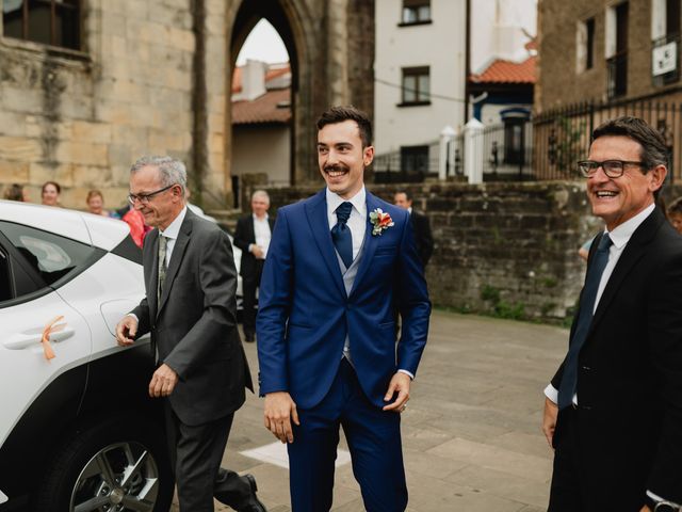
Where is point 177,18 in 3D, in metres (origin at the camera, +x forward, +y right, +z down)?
(15.41, -3.07, -4.45)

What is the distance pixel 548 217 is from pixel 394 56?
26.9m

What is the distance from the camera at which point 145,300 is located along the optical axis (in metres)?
3.76

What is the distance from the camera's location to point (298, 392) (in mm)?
3053

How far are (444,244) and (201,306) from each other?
10428 mm

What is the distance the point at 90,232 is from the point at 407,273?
161cm

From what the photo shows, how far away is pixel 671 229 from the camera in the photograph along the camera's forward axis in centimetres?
255

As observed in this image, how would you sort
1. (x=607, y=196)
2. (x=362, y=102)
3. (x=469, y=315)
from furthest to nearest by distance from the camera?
(x=362, y=102), (x=469, y=315), (x=607, y=196)

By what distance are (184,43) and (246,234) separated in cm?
688

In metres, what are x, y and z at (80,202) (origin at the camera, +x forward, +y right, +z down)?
(14.09, -4.47, -0.92)

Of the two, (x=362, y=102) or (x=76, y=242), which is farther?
(x=362, y=102)

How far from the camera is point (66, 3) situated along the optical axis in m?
14.1

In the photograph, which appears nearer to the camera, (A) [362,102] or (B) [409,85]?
(A) [362,102]

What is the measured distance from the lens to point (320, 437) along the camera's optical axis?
10.1 ft

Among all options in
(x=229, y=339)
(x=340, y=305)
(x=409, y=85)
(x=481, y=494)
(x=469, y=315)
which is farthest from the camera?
(x=409, y=85)

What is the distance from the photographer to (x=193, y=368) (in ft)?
11.2

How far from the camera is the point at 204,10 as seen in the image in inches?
621

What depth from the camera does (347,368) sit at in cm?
309

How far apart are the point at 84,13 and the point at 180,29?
196 centimetres

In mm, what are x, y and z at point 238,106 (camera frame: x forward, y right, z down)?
(44312, -5550, -8081)

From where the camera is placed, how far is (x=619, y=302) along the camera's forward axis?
249 cm

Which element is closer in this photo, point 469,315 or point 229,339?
point 229,339

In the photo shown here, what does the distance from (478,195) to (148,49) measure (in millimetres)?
6595
